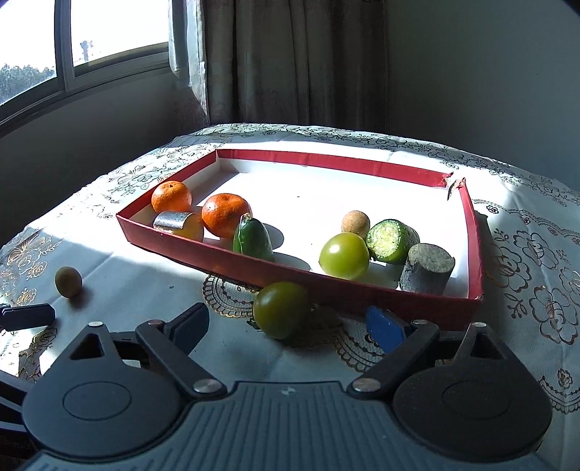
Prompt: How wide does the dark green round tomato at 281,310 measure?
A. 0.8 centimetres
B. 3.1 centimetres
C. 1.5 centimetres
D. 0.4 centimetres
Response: B

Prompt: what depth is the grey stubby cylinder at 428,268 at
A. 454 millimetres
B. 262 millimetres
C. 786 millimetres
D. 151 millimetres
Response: D

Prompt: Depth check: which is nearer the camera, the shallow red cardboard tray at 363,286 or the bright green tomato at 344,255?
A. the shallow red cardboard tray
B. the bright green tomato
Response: A

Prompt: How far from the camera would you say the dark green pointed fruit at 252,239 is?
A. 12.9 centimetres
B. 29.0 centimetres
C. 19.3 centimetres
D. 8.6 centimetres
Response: C

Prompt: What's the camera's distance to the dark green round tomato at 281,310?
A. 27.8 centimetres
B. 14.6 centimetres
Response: B

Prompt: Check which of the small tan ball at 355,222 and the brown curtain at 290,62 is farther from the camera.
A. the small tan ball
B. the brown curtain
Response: B

